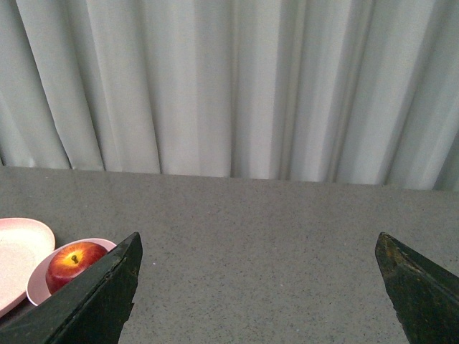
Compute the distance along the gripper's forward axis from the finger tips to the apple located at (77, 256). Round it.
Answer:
about 0.18 m
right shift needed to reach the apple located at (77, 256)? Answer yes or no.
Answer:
no
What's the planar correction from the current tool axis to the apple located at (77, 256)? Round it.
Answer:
left: 0.20 m, then down: 0.19 m
